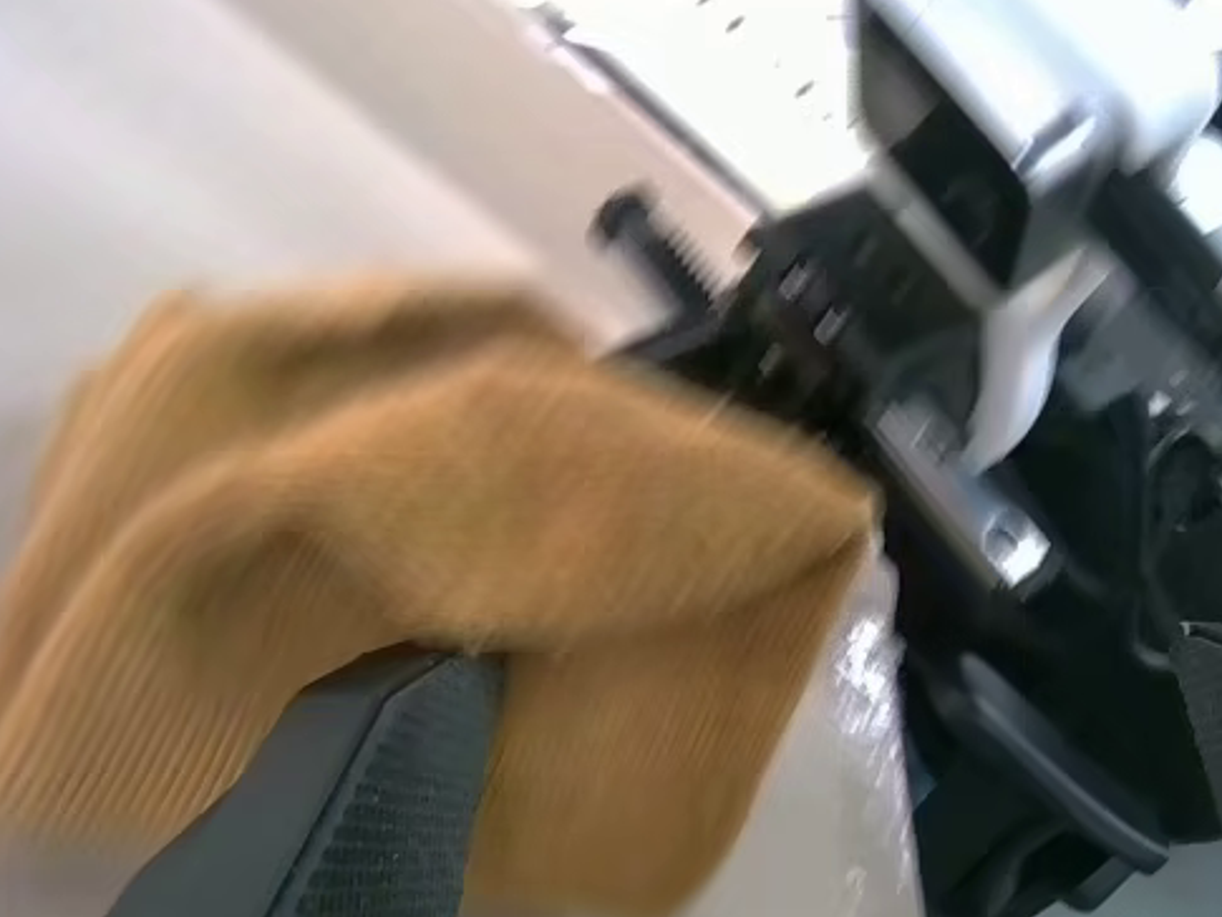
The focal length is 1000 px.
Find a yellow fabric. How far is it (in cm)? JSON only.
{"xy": [296, 484], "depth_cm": 8.8}
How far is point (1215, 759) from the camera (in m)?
0.094
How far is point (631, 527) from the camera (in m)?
0.099
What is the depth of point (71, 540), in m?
0.102
